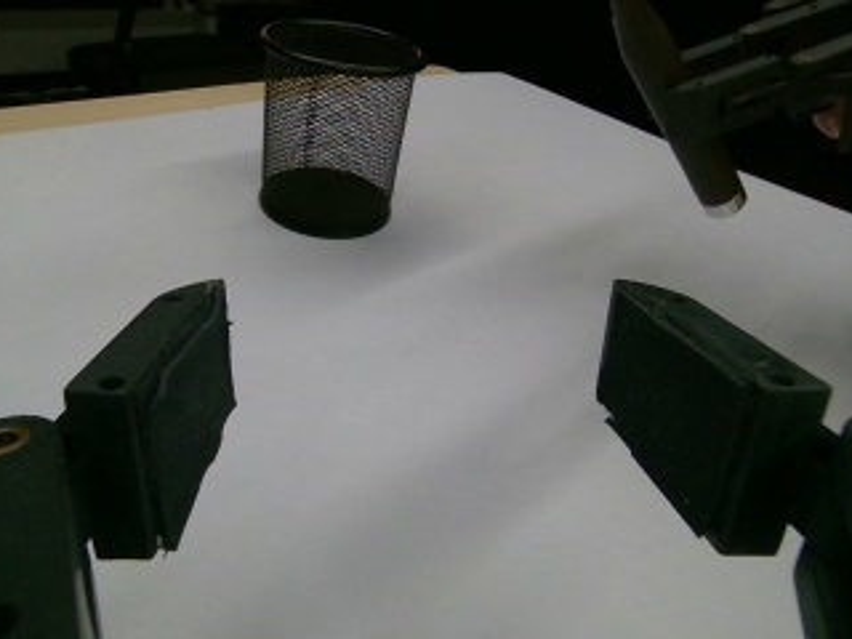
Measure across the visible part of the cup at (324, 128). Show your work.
True size ≈ 7.6 cm
Edge pixels: (265, 128), (404, 130)
Size in the image = √((404 − 265)² + (130 − 128)²) = 139 px
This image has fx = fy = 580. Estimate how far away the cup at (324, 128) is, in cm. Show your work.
Depth = focal length × true size / size in the image = 580 × 7.6 / 139 = 31.7 cm
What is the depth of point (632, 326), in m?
0.094
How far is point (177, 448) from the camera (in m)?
0.081
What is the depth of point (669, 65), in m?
0.224
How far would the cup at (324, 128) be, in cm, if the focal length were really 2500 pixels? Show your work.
Depth = focal length × true size / size in the image = 2500 × 7.6 / 139 = 136.7 cm
